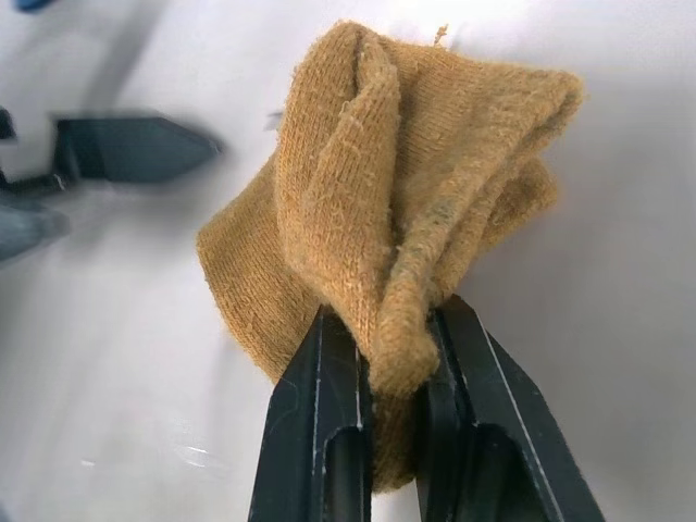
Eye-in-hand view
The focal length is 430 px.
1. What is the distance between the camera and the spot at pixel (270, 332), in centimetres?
10 cm.
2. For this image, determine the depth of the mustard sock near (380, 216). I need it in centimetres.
7 cm.
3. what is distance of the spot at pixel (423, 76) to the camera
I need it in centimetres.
10 cm.
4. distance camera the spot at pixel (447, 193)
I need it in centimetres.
7 cm.
